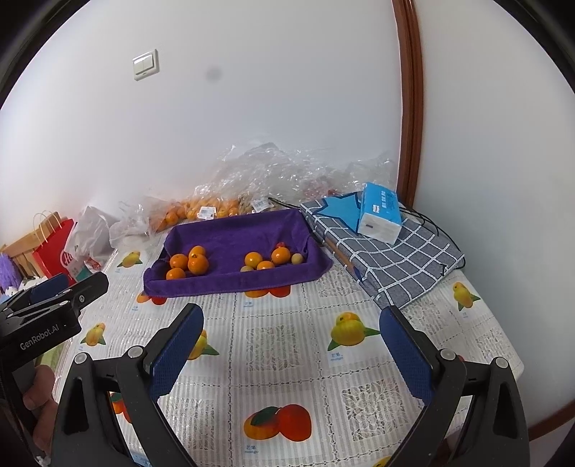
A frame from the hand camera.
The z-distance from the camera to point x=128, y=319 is 0.331 m.
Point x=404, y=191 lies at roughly 0.692 m from the camera.
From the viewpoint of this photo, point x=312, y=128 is 0.590 m away.
